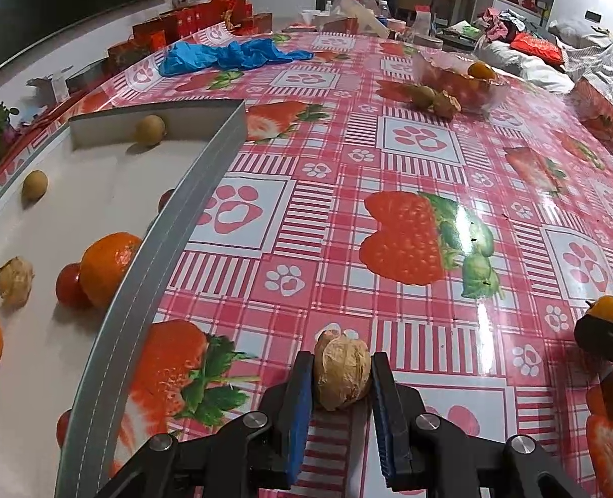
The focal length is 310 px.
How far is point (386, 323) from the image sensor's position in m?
0.139

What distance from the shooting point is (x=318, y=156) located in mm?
228

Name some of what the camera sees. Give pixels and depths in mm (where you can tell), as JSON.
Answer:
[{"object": "small tomato", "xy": [70, 286]}, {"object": "grey tray", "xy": [136, 285], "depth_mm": 123}, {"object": "tan husked groundcherry", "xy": [342, 375], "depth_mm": 99}]

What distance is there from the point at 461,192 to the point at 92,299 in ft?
0.780

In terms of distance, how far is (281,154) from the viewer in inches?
9.15

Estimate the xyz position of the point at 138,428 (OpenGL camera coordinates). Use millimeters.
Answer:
(-77, -75, -106)

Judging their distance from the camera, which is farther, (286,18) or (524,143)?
(286,18)

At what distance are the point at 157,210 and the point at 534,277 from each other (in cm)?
24.3

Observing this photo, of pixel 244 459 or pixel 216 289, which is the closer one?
pixel 244 459

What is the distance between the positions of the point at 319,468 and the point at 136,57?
201.6 cm

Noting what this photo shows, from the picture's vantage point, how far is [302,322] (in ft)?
0.461

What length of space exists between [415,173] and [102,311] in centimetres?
22.3

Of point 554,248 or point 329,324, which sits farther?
point 554,248

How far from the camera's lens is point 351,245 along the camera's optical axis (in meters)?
0.170

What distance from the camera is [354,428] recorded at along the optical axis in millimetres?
108

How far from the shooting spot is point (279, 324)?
5.51 inches

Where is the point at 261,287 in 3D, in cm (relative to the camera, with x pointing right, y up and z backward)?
(-2.2, -1.9, -15.3)

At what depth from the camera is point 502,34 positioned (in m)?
1.715
